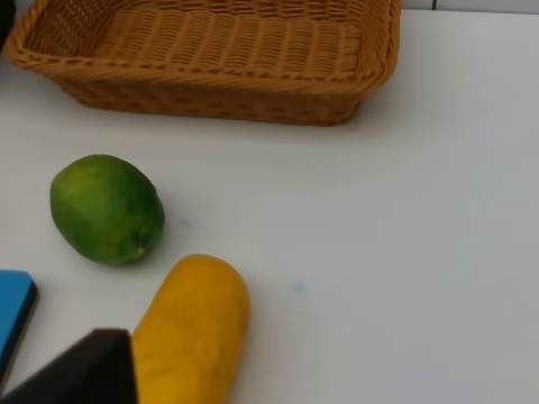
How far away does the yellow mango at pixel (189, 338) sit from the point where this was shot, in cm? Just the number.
36.4
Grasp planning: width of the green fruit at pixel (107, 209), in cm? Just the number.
7.3
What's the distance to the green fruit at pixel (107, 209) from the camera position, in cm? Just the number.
42.4
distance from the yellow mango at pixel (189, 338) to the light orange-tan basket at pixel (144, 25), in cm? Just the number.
38.3
